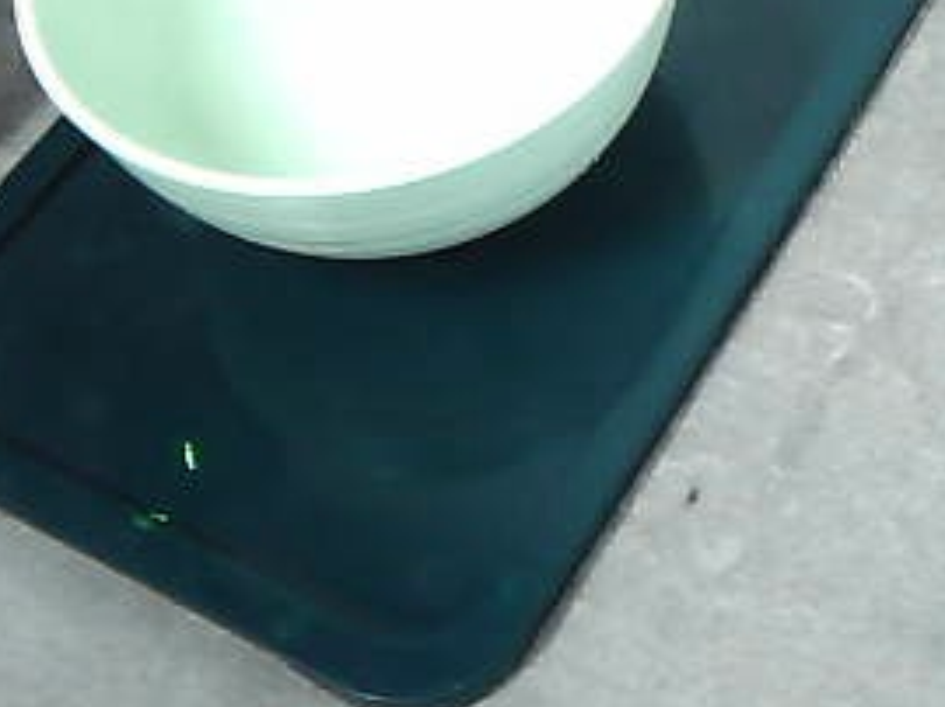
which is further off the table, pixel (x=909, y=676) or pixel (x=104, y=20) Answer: Pixel (x=104, y=20).
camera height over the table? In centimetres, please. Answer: Approx. 28.6 cm.
